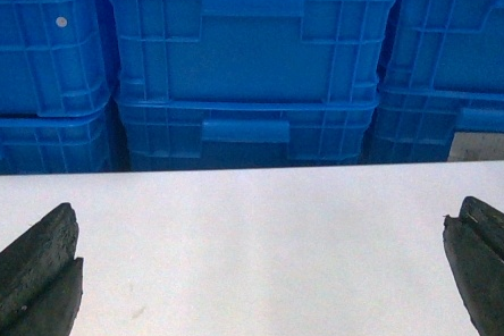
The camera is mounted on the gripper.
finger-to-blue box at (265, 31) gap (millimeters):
401
